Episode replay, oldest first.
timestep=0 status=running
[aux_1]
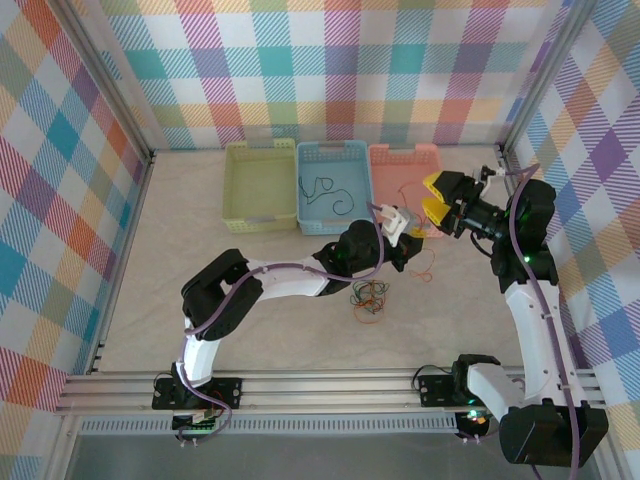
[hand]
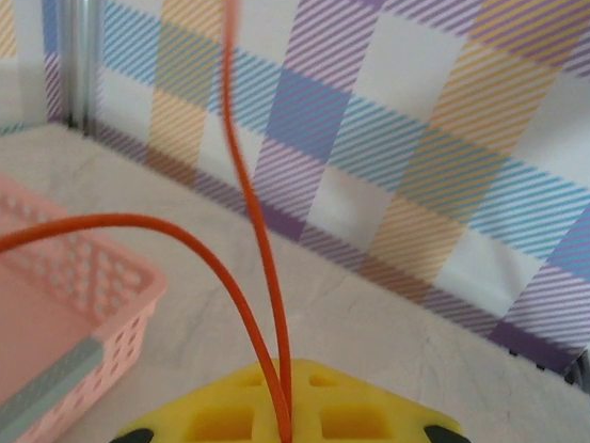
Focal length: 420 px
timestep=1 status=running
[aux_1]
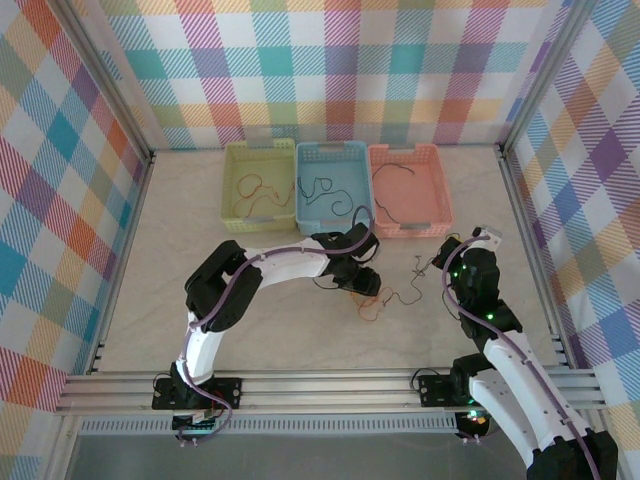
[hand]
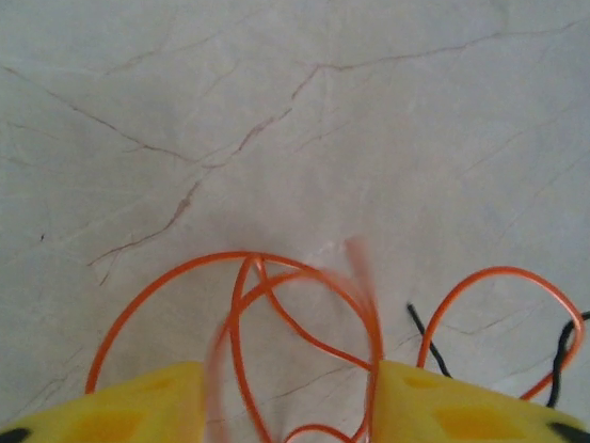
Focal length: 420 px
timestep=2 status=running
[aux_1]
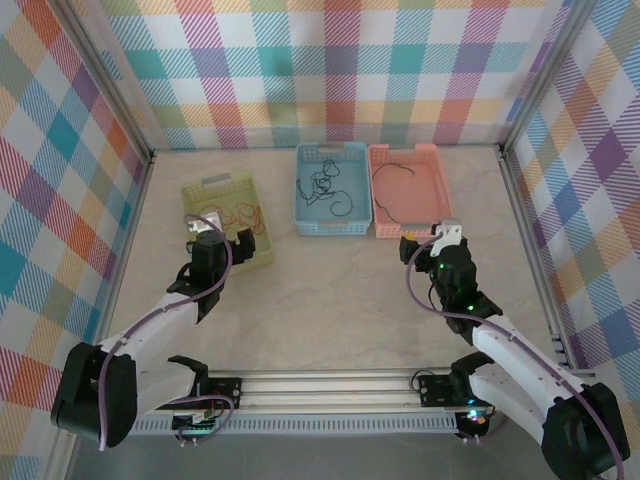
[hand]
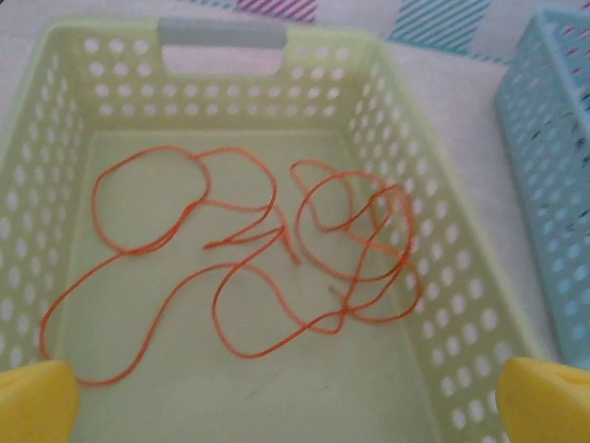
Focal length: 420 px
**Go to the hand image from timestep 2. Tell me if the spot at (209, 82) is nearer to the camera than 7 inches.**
no

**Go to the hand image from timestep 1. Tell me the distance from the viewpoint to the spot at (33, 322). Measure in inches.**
~3.4 inches

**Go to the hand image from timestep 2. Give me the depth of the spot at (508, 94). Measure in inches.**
~14.5 inches

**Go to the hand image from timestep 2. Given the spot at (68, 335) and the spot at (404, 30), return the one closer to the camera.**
the spot at (68, 335)

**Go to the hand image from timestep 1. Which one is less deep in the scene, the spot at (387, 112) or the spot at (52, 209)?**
the spot at (52, 209)

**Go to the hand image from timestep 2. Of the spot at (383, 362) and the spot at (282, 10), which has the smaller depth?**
the spot at (383, 362)

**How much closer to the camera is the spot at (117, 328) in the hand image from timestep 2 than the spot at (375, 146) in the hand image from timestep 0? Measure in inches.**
10.1 inches

